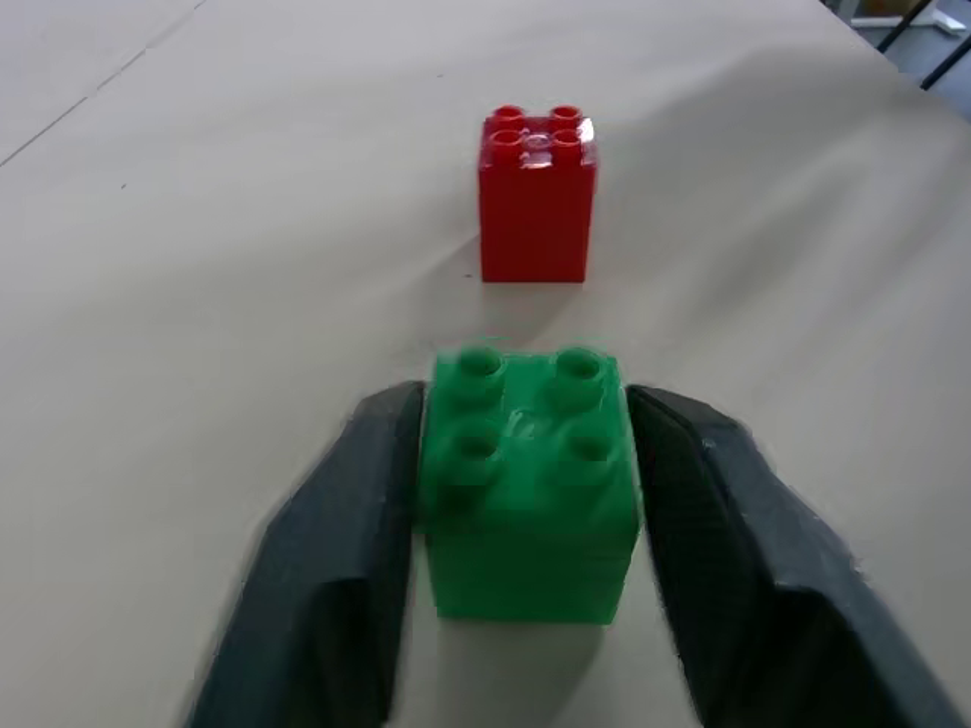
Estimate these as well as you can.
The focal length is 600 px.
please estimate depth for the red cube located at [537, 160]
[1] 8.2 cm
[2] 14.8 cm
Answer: [2]
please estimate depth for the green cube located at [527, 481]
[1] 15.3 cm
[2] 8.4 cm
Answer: [2]
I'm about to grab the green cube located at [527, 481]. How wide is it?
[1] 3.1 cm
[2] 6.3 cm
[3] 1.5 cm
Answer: [1]
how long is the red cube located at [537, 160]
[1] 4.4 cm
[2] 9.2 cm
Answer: [1]
